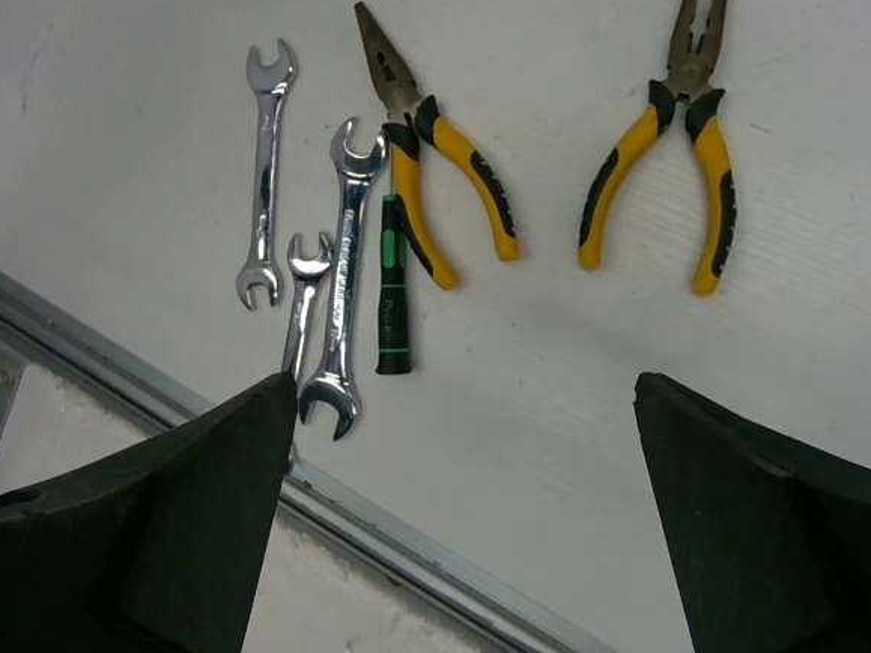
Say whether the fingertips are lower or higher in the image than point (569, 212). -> In the image, the fingertips appear lower than point (569, 212).
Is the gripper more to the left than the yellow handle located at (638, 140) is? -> Yes.
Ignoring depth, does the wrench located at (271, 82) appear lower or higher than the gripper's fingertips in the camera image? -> The wrench located at (271, 82) is higher in the camera image.
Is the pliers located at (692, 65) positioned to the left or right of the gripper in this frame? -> My answer: right.
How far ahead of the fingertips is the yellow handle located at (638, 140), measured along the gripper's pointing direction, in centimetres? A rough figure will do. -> About 16 cm along the axis.
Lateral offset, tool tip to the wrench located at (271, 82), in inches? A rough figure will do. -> Should be 4 in to the left.
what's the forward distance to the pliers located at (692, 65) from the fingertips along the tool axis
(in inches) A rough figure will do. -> About 7 in.
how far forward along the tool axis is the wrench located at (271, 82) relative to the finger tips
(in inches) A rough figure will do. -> Still 10 in.
